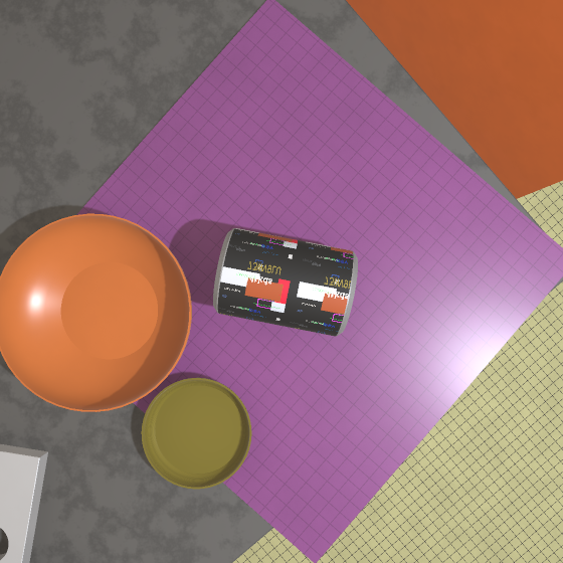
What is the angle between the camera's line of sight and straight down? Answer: approx. 1°
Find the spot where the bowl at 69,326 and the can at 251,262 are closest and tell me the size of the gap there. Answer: approx. 2 cm
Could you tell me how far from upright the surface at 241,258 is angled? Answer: approx. 73°
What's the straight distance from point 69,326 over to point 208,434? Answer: approx. 16 cm
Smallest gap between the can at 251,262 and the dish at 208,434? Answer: approx. 6 cm
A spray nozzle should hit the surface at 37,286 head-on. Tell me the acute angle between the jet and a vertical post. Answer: approx. 36°
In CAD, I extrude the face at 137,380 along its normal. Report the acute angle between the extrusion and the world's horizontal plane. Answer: approx. 49°
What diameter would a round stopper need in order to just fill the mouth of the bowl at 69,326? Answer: approx. 16 cm
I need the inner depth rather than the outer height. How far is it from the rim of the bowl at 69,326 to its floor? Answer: approx. 4 cm
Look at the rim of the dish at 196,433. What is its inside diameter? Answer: approx. 9 cm
